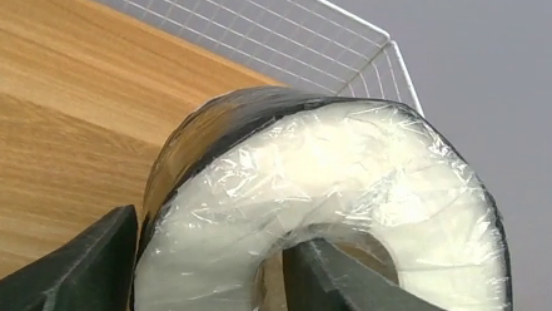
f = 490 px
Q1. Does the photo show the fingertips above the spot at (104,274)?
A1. yes

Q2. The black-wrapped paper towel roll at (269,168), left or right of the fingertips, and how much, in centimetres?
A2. right 1.5 cm

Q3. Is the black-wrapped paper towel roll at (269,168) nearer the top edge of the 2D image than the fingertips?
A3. yes

